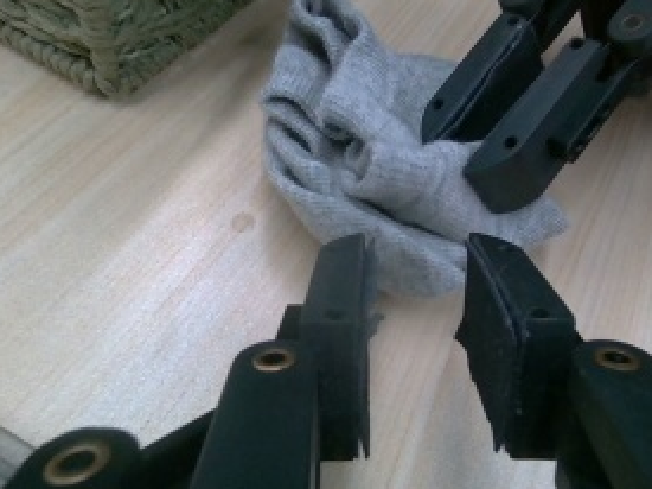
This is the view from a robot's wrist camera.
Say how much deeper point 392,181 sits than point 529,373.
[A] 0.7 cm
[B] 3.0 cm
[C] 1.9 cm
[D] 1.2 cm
B
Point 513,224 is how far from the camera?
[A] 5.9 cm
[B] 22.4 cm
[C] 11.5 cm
C
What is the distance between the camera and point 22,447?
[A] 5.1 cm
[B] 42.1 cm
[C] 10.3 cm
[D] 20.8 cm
C
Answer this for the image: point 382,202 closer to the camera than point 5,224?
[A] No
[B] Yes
B
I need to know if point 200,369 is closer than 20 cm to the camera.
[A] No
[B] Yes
B
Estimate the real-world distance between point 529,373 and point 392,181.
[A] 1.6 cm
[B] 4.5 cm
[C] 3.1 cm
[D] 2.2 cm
B
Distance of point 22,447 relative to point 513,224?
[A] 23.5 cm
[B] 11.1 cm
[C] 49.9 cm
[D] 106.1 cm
B
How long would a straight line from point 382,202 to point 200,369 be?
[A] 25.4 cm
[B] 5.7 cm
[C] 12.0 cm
B
